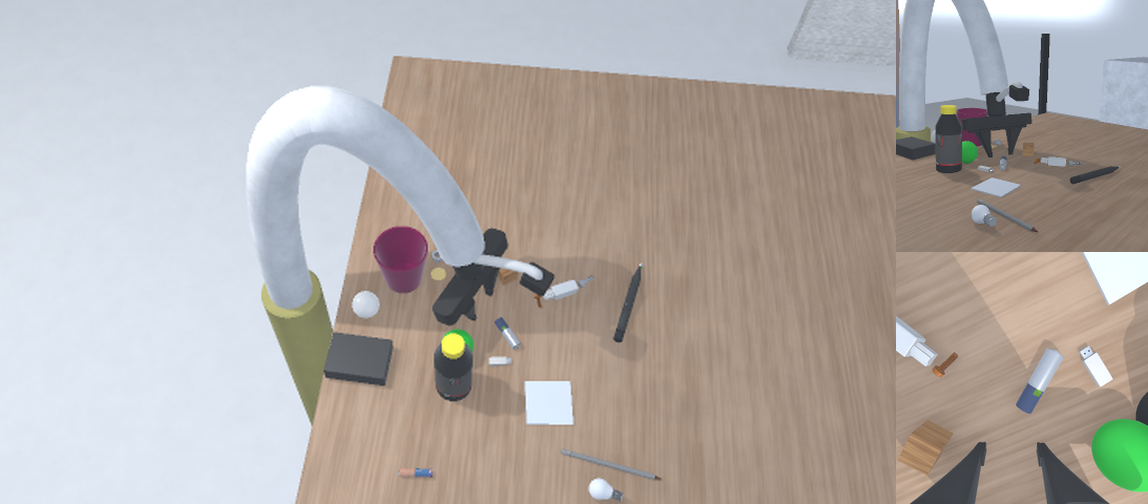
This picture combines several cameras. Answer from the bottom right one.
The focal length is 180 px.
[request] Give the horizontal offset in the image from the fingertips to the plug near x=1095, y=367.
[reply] Should be 64 millimetres to the right.
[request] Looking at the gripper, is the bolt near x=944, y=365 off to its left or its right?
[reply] Looks like left.
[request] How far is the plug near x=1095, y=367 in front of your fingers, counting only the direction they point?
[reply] Estimated 12 millimetres.
